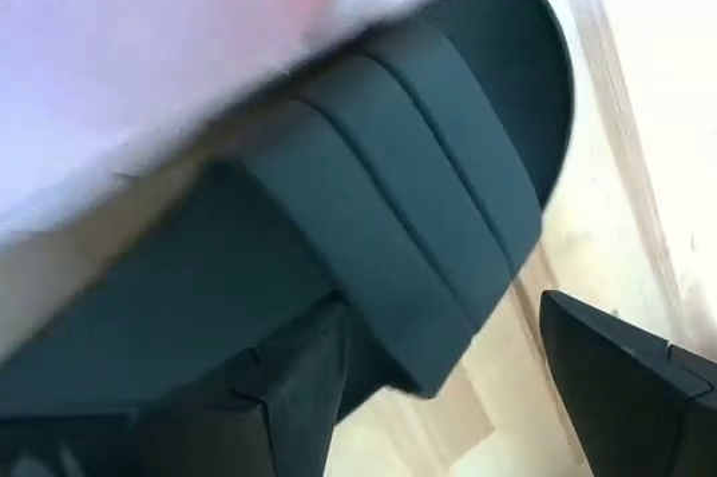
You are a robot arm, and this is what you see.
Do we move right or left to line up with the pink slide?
left
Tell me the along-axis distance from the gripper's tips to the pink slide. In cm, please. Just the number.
3.6
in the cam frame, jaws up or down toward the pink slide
up
